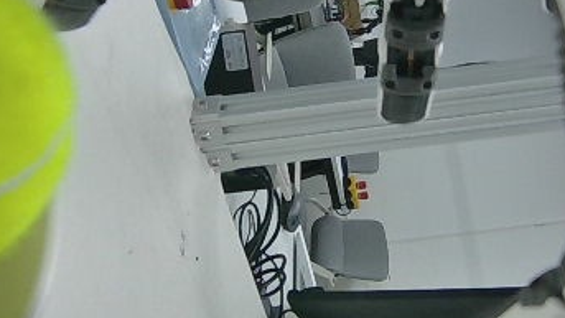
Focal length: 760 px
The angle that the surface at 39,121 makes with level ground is 36°.
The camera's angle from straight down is 81°.
